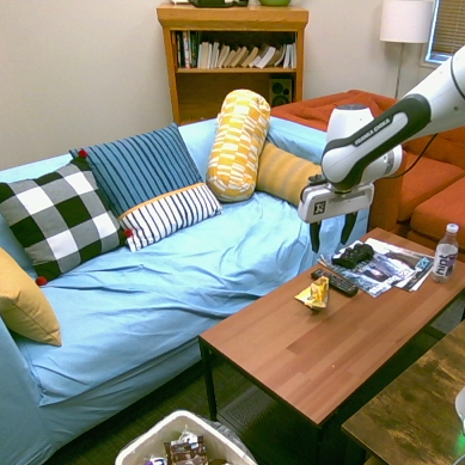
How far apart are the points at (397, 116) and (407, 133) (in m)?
0.032
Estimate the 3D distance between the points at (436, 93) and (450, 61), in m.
0.051
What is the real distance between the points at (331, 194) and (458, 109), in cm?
36.7
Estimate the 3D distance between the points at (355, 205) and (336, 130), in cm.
20.8
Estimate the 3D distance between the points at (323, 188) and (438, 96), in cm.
35.5
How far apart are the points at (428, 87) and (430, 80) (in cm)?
1.3
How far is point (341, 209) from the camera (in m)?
1.108
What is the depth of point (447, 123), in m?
0.773
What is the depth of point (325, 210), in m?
1.081
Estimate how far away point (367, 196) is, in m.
1.135
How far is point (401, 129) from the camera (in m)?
0.788
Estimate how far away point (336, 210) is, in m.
1.101
